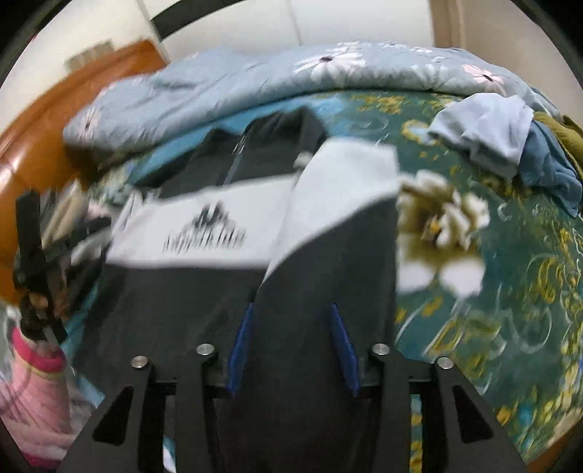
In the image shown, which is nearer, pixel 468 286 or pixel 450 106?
pixel 468 286

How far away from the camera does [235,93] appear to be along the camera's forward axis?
18.52 inches

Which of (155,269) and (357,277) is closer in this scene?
(357,277)

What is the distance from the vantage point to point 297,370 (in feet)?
0.39

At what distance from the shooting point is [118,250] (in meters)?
0.29

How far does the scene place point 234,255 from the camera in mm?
232

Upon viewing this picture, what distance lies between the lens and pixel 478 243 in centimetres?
16.9

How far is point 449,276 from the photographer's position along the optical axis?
165 mm

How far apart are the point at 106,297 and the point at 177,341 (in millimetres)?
174

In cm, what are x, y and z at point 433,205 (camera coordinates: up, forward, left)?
(5.1, 20.8, -15.9)

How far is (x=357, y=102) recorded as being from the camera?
383 mm

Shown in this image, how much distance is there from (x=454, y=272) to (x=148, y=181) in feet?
1.64

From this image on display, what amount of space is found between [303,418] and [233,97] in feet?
2.10

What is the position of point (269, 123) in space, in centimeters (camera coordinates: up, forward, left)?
(21.8, 33.7, 3.6)

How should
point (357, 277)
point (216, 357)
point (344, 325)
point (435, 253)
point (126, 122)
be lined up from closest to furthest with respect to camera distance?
point (216, 357), point (344, 325), point (357, 277), point (435, 253), point (126, 122)

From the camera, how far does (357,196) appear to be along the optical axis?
0.18 metres

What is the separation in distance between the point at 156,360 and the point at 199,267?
0.12 meters
